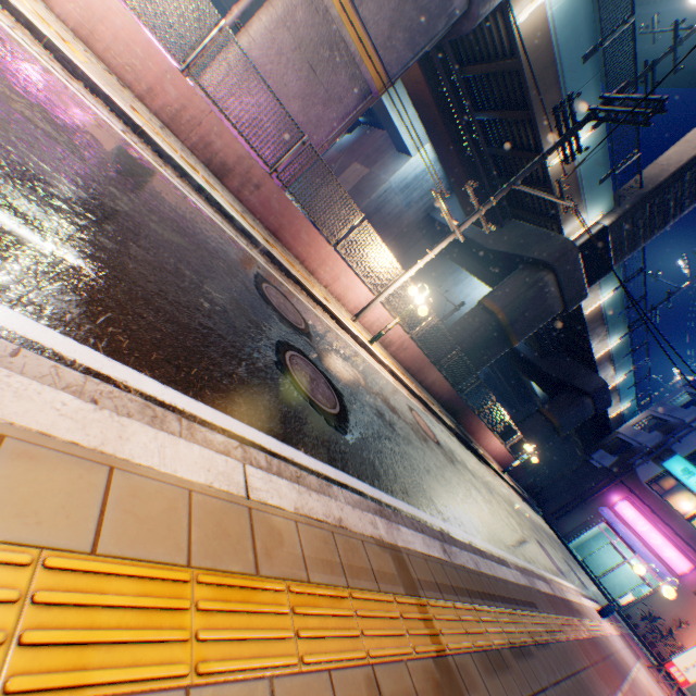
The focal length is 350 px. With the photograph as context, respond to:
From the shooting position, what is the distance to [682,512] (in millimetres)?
22828

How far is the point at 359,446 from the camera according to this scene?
4348mm

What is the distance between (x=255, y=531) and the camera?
168 centimetres

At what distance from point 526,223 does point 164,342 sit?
796 inches

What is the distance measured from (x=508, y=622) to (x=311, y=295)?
6976 mm

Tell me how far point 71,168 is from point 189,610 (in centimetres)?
382

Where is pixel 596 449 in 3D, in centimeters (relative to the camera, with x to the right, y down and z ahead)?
(2033, 832, 2847)

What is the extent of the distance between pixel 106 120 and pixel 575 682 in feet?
31.9

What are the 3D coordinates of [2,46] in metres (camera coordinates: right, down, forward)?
(-3.84, -3.35, 3.87)

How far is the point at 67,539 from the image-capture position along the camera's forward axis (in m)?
1.05

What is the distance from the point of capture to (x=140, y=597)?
1.09m

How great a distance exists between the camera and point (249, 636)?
1.29 metres

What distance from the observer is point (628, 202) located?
15688 millimetres

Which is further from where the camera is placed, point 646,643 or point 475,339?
point 646,643

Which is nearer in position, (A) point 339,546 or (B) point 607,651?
(A) point 339,546

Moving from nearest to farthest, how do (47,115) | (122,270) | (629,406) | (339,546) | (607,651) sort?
(339,546)
(122,270)
(47,115)
(607,651)
(629,406)

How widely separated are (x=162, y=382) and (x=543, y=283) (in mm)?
17833

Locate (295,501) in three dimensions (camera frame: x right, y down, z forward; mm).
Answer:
(-319, 929, 2102)

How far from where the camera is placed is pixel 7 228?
2.03 m

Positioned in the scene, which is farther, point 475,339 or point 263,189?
point 475,339

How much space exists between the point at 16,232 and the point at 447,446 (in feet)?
35.3

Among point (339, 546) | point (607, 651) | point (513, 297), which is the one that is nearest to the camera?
point (339, 546)

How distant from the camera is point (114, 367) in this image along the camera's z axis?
1.97 metres
